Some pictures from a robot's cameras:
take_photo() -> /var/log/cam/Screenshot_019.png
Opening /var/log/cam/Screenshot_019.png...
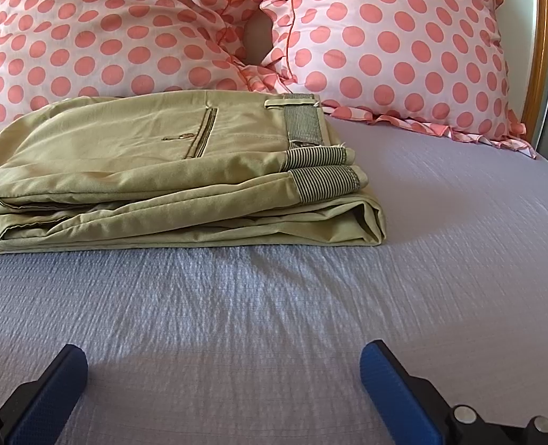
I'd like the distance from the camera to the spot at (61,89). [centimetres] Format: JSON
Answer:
{"result_cm": 32.9}
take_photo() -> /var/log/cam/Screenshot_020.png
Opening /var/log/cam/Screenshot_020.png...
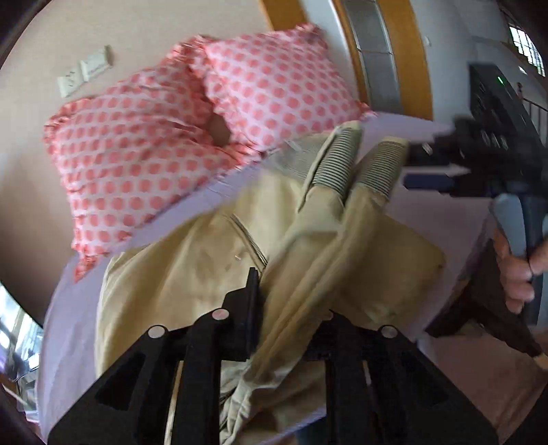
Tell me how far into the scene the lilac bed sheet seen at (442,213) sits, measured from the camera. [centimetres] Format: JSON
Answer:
{"result_cm": 19.4}
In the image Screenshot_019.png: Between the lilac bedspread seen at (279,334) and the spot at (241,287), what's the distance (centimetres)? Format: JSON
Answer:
{"result_cm": 2.9}
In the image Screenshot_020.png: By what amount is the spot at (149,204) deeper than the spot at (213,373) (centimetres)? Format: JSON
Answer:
{"result_cm": 32.7}
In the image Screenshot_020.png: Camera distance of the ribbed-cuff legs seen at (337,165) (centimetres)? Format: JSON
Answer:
{"result_cm": 10.9}
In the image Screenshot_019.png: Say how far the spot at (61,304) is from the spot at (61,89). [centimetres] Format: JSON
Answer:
{"result_cm": 34.1}
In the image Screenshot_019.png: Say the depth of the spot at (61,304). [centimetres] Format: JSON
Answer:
{"result_cm": 12.1}
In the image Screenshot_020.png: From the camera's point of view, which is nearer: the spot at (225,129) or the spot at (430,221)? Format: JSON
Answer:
{"result": "spot at (430,221)"}
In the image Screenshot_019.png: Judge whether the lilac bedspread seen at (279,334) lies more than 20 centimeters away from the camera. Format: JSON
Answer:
{"result": false}
